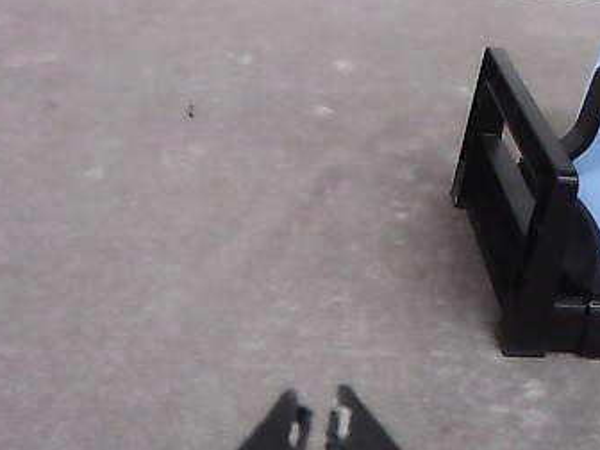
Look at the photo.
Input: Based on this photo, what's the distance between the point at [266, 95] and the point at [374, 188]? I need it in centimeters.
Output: The real-world distance between the point at [266, 95] and the point at [374, 188] is approximately 11.7 centimetres.
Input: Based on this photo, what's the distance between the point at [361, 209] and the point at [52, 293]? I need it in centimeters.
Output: The real-world distance between the point at [361, 209] and the point at [52, 293] is approximately 14.8 centimetres.
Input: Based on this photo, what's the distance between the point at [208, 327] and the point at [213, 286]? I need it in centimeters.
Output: The real-world distance between the point at [208, 327] and the point at [213, 286] is approximately 2.6 centimetres.
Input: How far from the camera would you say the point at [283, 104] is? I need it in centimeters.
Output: The distance between the lens and the point at [283, 104] is 48.1 centimetres.
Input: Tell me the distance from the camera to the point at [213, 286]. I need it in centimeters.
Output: The point at [213, 286] appears at a camera distance of 33.1 centimetres.
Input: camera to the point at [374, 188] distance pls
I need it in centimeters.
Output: As far as I can tell, the point at [374, 188] is 40.9 centimetres from the camera.
